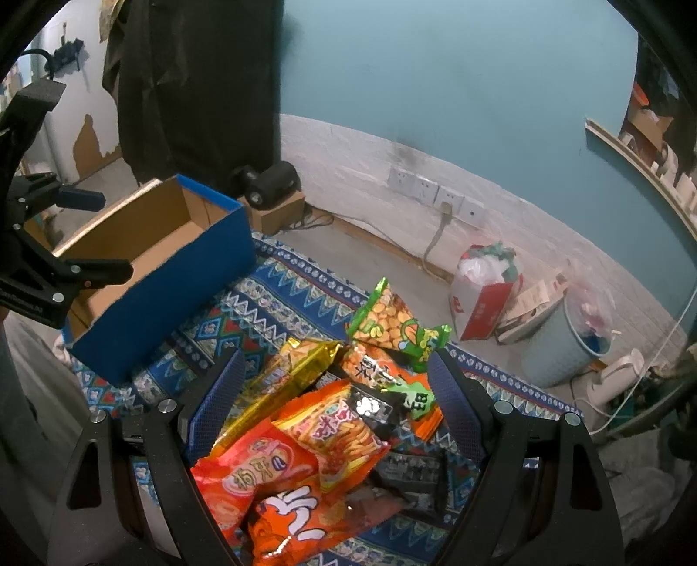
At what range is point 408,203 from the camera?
86.0 cm

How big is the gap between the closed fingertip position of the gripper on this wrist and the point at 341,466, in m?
0.13

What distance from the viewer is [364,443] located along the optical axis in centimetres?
19.6

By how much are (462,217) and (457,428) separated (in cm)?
81.6

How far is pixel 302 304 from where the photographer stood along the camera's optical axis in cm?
37.8

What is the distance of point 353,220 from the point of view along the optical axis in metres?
1.05

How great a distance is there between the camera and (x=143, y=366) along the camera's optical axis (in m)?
0.28

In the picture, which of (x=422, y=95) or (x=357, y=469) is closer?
(x=357, y=469)

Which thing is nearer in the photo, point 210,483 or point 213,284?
point 210,483

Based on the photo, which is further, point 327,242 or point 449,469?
point 327,242

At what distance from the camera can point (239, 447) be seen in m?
0.20

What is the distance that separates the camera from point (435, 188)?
30.13 inches

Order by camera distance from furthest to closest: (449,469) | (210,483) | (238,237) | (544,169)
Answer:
(544,169)
(238,237)
(449,469)
(210,483)

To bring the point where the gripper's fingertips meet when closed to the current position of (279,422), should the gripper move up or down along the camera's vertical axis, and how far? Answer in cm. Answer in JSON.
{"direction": "down", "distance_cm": 8.3}

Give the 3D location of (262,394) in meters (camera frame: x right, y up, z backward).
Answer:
(-0.071, -0.107, -0.233)

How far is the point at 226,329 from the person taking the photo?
1.077ft

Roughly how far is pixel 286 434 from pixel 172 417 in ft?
0.53

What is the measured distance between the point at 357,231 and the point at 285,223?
0.29 m

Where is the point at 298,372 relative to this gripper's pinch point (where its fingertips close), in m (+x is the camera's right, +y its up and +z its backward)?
(-0.039, -0.053, -0.125)

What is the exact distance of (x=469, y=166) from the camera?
65.9 cm

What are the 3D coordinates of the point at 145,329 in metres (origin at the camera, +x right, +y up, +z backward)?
(-0.245, -0.061, -0.276)

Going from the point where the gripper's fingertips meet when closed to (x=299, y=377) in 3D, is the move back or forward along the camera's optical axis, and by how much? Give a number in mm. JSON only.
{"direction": "forward", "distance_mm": 125}

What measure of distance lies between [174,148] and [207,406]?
34.19 inches

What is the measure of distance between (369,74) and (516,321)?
2.911 feet

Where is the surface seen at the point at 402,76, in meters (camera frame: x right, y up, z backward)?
(0.186, 0.588, -0.589)

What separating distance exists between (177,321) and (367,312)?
0.849ft

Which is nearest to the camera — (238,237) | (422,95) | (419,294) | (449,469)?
(449,469)
